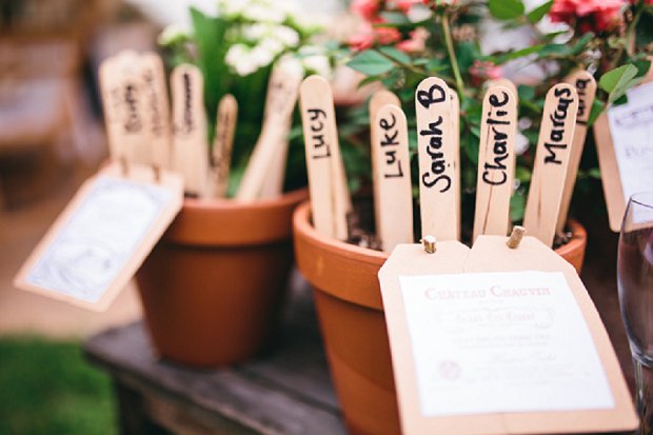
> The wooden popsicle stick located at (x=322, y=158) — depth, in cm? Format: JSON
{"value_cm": 51.8}
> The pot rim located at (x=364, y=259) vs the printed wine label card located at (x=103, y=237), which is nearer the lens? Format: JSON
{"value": "pot rim"}
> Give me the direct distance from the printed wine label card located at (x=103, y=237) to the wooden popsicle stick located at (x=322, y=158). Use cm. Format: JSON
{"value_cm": 13.8}
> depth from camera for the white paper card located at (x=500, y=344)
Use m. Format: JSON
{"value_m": 0.428}
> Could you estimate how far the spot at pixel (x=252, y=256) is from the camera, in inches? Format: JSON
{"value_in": 23.6}
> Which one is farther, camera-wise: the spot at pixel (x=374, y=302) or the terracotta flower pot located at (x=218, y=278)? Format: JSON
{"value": "terracotta flower pot located at (x=218, y=278)"}
